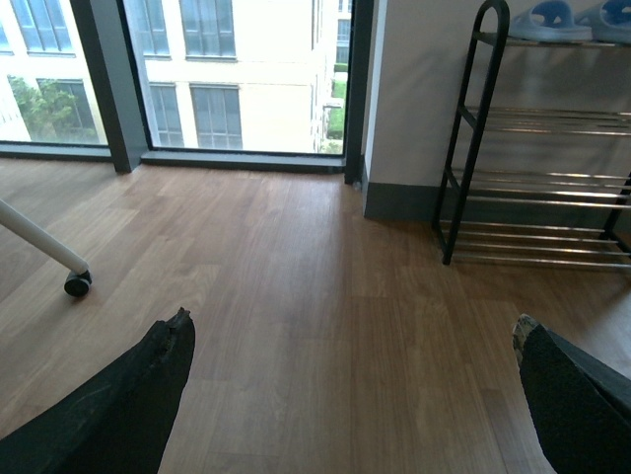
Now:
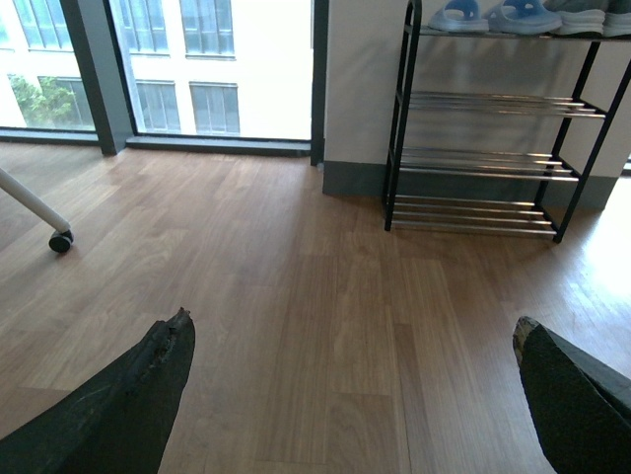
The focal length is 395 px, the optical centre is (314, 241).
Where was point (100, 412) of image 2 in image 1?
on the gripper
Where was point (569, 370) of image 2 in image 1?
on the gripper
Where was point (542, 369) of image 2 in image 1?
on the gripper
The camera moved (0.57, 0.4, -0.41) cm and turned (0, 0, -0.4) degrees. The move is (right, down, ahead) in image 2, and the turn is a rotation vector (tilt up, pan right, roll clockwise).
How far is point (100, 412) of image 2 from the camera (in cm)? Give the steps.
Same point in image 1: it moves with the camera, so can't triangulate
Depth by eye: about 6.5 cm
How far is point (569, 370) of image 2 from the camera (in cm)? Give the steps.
Same point in image 1: it moves with the camera, so can't triangulate
Depth by eye: about 7.8 cm
